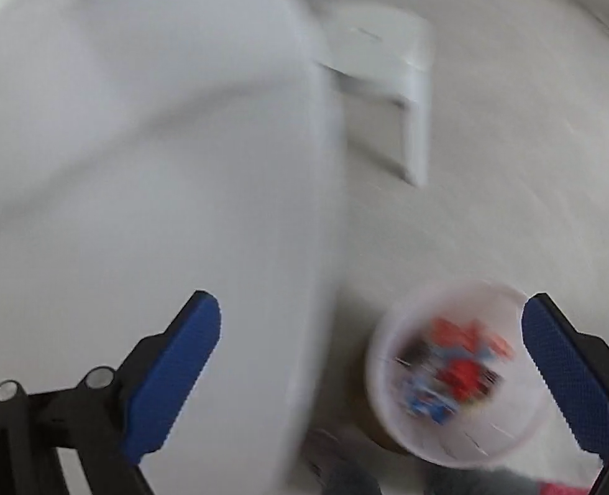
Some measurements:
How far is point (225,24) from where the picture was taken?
Close to 39cm.

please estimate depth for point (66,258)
It's 32cm away.

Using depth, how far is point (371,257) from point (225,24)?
roughly 75cm

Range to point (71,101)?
Point (71,101) sits about 40cm away.

